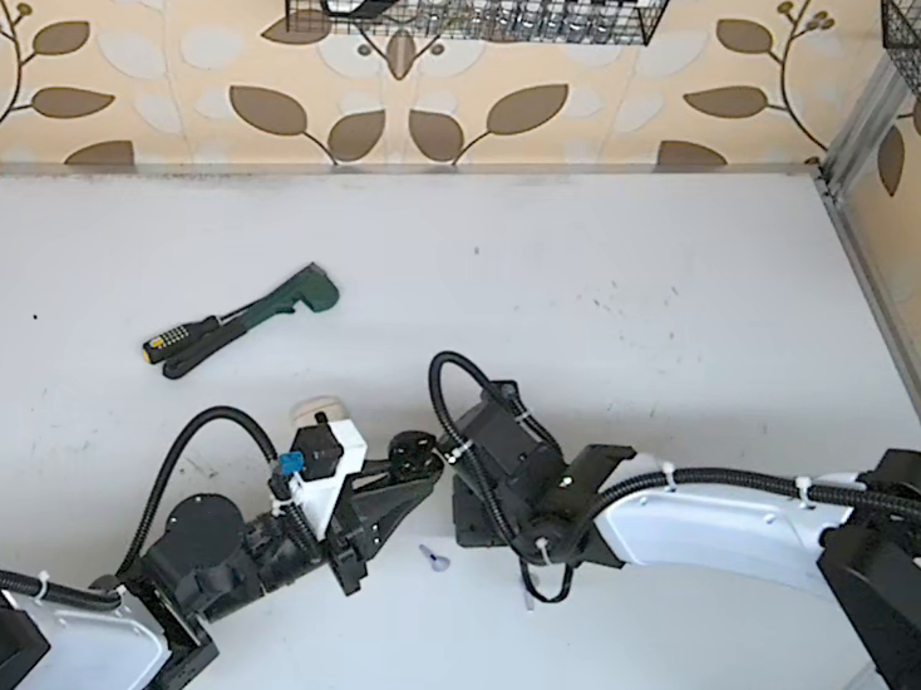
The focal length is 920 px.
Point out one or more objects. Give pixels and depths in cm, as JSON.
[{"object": "green black rivet tool", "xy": [311, 289], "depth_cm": 108.7}]
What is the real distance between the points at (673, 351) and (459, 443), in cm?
45.0
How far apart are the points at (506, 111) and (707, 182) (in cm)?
29.3
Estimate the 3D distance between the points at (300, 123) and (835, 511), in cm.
83.7
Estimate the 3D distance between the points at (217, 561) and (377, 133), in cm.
71.3
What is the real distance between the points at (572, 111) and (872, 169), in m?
0.403
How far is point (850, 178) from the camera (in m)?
1.231
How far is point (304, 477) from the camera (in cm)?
66.4
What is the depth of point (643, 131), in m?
1.212
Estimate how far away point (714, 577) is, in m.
0.567
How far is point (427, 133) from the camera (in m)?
1.219
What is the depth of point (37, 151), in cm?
124.8
